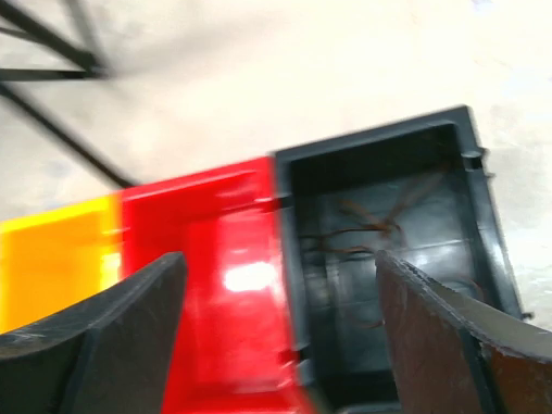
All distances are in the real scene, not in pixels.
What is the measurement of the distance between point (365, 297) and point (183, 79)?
0.26 metres

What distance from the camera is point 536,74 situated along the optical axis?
0.30 meters

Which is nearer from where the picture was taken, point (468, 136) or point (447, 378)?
point (447, 378)

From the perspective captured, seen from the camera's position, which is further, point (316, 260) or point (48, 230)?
point (48, 230)

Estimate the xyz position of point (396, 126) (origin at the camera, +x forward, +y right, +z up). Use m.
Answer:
(0.248, 0.070, 0.047)

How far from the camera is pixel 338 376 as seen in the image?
0.28 m

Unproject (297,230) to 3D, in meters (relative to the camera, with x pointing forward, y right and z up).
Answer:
(0.257, 0.013, -0.014)

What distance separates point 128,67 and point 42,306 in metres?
0.24

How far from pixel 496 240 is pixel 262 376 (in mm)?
196

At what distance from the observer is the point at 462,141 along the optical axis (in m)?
0.23

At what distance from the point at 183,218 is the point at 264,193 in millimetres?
108

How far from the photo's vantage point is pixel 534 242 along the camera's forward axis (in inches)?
10.96

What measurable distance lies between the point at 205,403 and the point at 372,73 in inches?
11.17

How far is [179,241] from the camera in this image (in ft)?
1.17

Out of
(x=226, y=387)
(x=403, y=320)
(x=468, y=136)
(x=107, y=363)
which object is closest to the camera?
(x=107, y=363)

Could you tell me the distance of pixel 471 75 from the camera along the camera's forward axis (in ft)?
1.03

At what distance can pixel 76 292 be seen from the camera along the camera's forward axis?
39.8cm

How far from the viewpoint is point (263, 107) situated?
372 mm

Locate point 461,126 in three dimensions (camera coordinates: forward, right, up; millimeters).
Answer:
(233, 102, 44)

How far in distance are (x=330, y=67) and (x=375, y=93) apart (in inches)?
1.82

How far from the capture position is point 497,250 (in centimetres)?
21.6

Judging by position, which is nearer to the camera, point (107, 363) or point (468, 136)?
point (107, 363)

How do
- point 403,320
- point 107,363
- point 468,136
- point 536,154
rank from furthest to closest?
point 536,154
point 468,136
point 403,320
point 107,363
